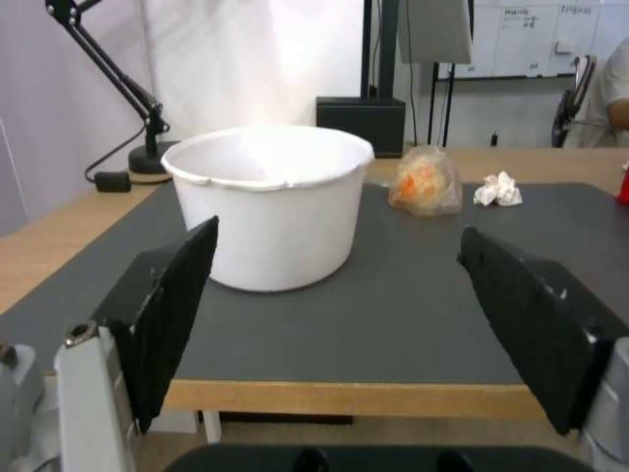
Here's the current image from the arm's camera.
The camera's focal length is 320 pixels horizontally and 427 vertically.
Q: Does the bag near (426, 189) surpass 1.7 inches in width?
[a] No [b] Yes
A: b
